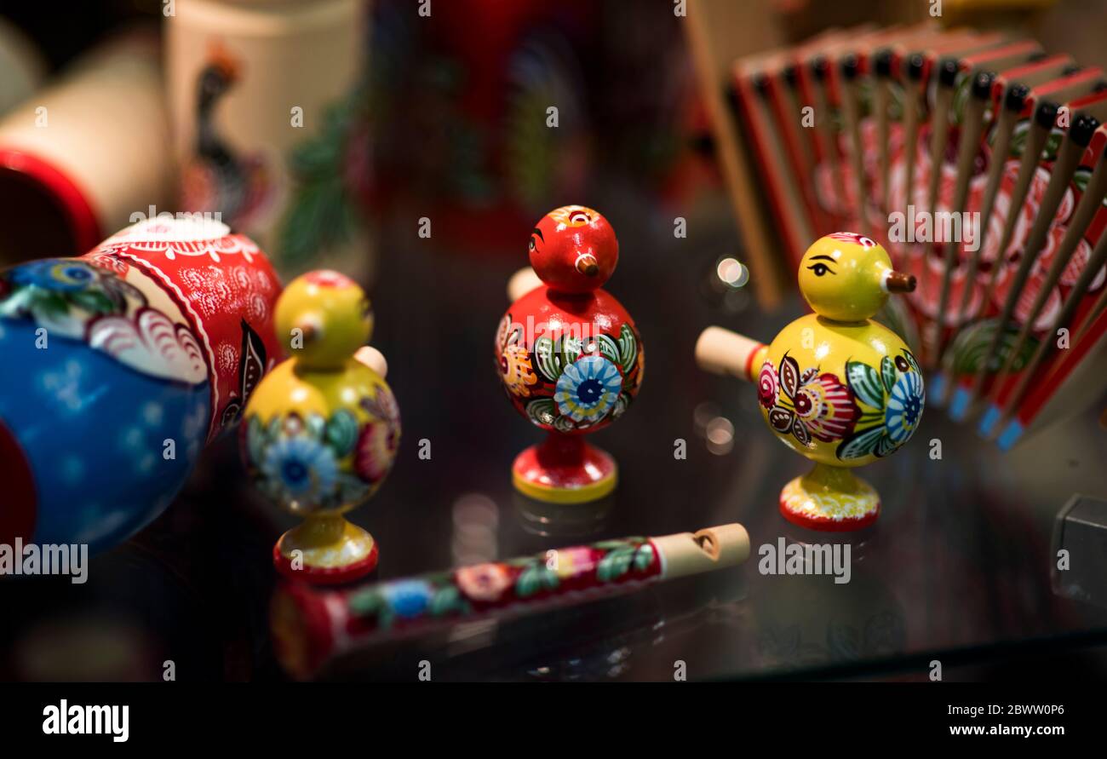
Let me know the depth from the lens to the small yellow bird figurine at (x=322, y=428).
581 millimetres

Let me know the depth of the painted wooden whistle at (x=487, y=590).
586 millimetres

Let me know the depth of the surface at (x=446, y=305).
844 millimetres

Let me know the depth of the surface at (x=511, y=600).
590 millimetres

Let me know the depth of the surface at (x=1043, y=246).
698 millimetres

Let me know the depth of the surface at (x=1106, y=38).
793 millimetres

